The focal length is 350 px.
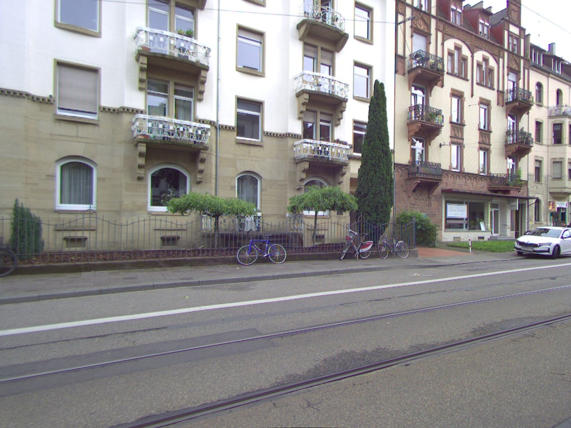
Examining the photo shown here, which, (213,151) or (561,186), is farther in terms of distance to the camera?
(561,186)

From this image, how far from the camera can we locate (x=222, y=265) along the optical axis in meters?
10.2

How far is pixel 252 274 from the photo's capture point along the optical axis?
916cm

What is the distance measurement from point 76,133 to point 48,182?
2.15 meters

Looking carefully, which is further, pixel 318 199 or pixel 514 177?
pixel 514 177

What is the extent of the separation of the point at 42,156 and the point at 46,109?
178cm

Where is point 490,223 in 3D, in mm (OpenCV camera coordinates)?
(17449, 773, 28869)

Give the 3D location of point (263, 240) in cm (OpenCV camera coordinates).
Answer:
(-85, 102, 1420)

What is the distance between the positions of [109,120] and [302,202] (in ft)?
28.9

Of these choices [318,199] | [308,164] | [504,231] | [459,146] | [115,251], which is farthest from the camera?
[504,231]

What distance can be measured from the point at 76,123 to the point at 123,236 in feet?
15.4

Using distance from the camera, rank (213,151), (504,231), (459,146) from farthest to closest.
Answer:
(504,231) → (459,146) → (213,151)

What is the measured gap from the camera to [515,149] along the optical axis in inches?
1162

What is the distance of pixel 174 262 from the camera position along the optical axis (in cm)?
1034

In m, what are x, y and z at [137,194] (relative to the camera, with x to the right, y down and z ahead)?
(-6.26, -0.79, 15.38)

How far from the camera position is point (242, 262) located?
35.5 ft

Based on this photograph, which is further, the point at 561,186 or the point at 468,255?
the point at 561,186

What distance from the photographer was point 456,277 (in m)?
9.05

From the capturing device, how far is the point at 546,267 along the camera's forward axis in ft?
36.3

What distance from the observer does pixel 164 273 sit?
28.7ft

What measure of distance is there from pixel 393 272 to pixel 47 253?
9.79 meters

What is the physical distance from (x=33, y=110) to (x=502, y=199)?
31.8 meters

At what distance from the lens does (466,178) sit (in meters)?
26.3
